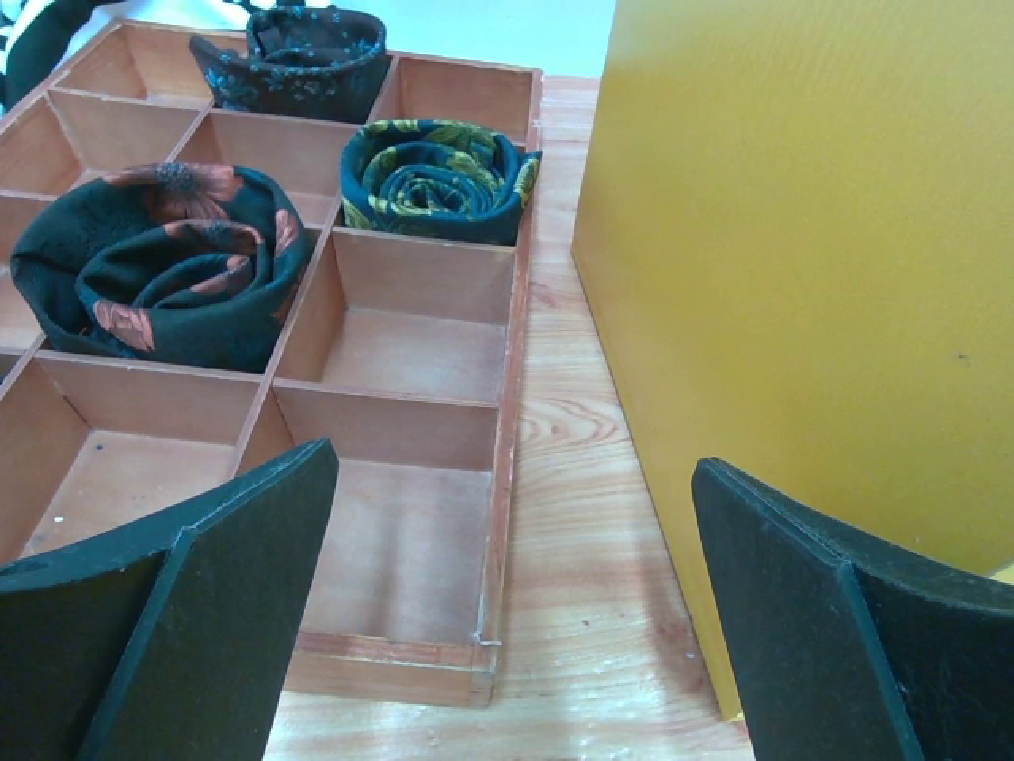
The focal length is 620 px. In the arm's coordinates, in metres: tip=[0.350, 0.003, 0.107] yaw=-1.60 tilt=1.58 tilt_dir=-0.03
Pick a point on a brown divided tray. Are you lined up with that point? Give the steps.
Brown divided tray: at (396, 363)
Where the gripper would land if it went straight down: (503, 553)
Error right in the image ≈ -0.051 m
Error up in the image ≈ 0.109 m
Image right, in the arm's axes = (cos(yaw), sin(yaw)) = (cos(-1.60), sin(-1.60)) = (-0.029, -1.000)
Image up, in the arm's axes = (-sin(yaw), cos(yaw)) = (1.000, -0.029)
Move = error right * image right + error up * image up = -0.051 * (-0.029, -1.000) + 0.109 * (1.000, -0.029) = (0.110, 0.048) m
Goal = tip + move = (0.350, 0.003) + (0.110, 0.048) = (0.460, 0.051) m
Distance to move = sqrt(0.110^2 + 0.048^2) = 0.120 m
Lined up (within 0.02 m)? 0.120 >= 0.02, so no
